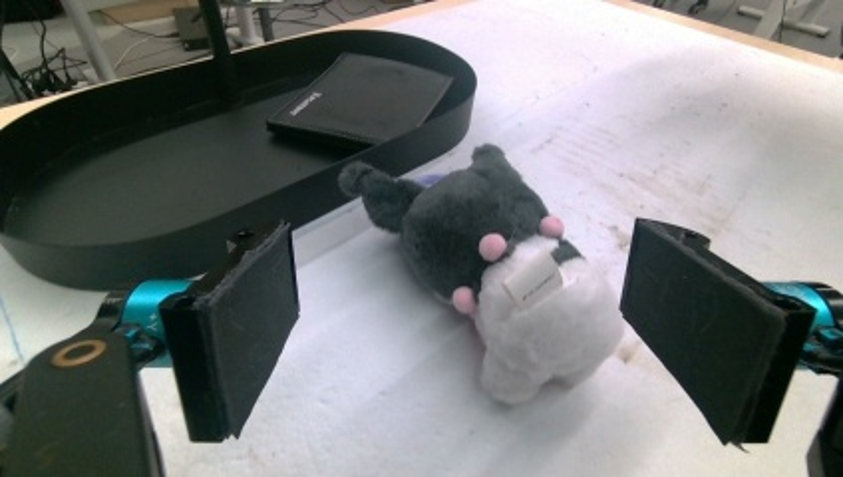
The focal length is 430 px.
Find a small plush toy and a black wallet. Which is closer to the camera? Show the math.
Small plush toy: at (490, 253), depth ≈ 16.1 cm
Black wallet: at (372, 96), depth ≈ 30.5 cm
Compare the depths: 16.1 < 30.5
Closer to the camera: small plush toy
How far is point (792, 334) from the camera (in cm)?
6.3
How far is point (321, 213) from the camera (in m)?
0.23
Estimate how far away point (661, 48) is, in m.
0.45
